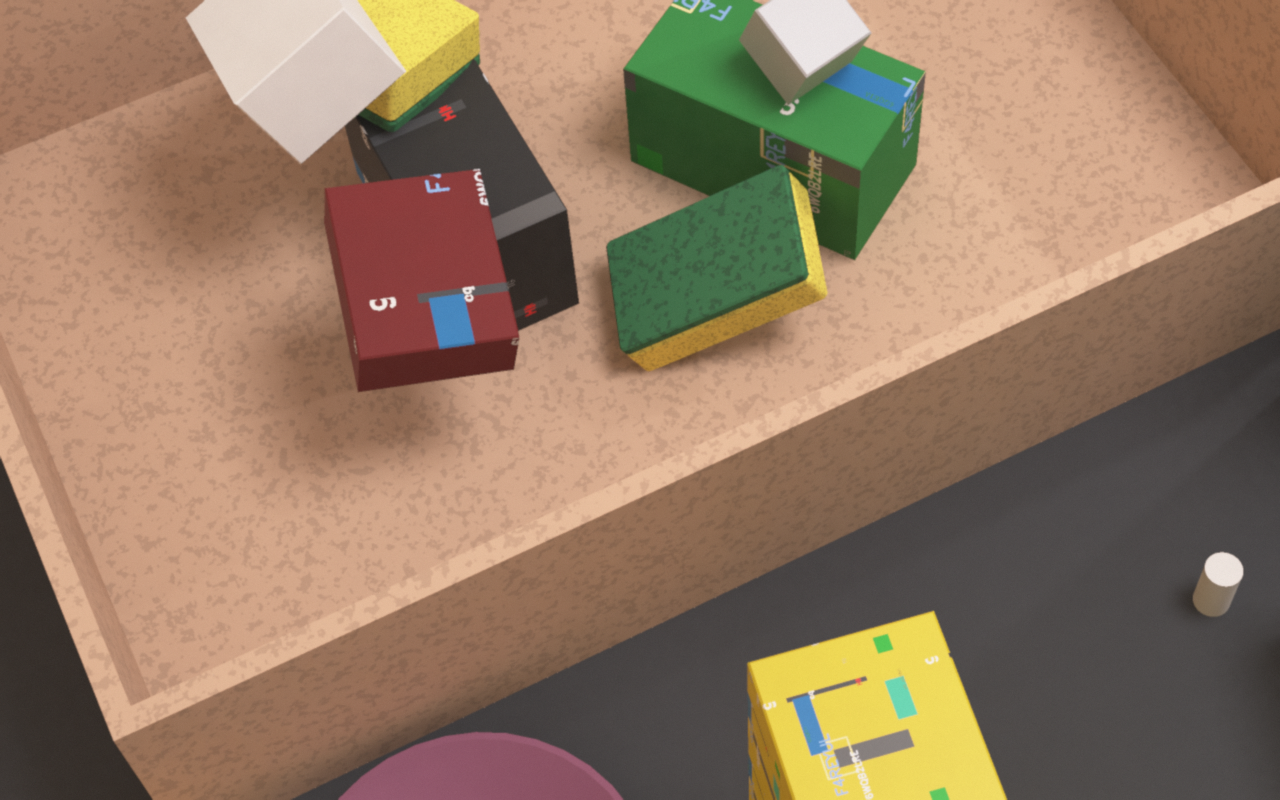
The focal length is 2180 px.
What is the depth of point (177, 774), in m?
0.859
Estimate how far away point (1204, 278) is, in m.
0.940
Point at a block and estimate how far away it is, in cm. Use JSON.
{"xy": [803, 42], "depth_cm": 97.4}
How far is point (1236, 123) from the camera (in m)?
1.060
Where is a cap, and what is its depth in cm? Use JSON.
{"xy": [1217, 584], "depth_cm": 92.3}
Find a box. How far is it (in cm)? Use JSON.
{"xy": [420, 280], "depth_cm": 92.4}
